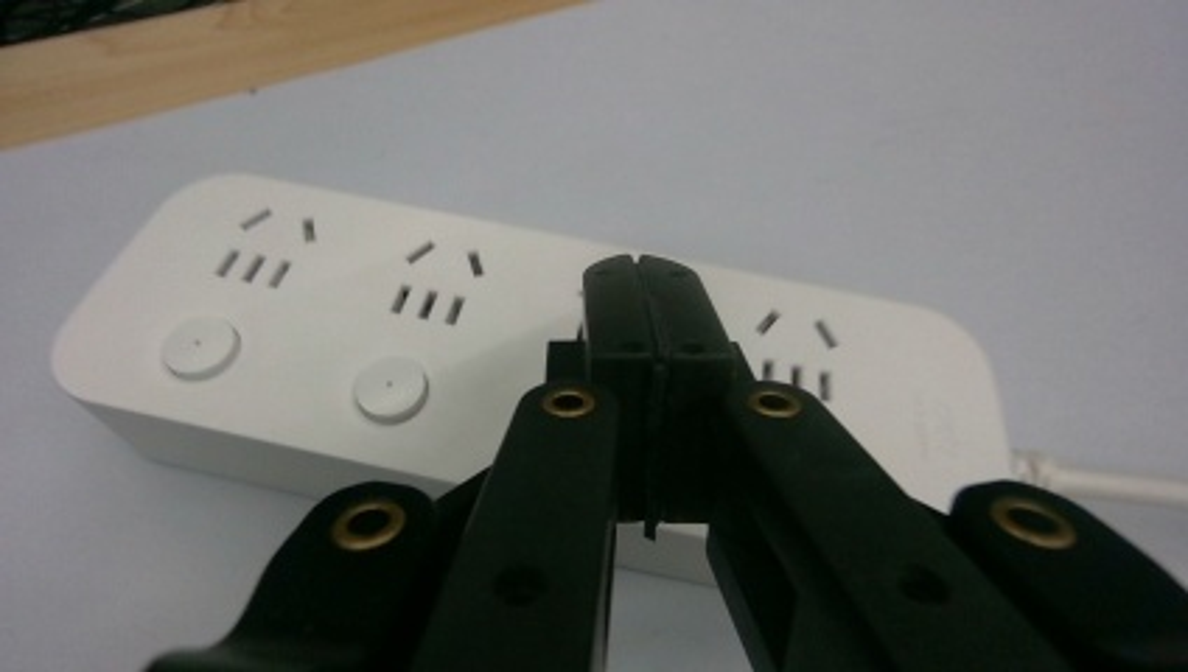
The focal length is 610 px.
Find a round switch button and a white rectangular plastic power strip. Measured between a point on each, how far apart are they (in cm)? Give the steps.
Round switch button: pixel (390, 387), depth: about 12.4 cm
White rectangular plastic power strip: pixel (281, 301), depth: about 13.6 cm
Difference in the image plane: about 3.4 cm
Depth difference = 13.6 - 12.4 = 1.2 cm
Distance = sqrt(difference in the image plane^2 + depth difference^2) = sqrt(3.4^2 + 1.2^2) = 3.6 cm
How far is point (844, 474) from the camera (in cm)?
6.5
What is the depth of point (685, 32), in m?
0.268
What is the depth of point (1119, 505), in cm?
15.6
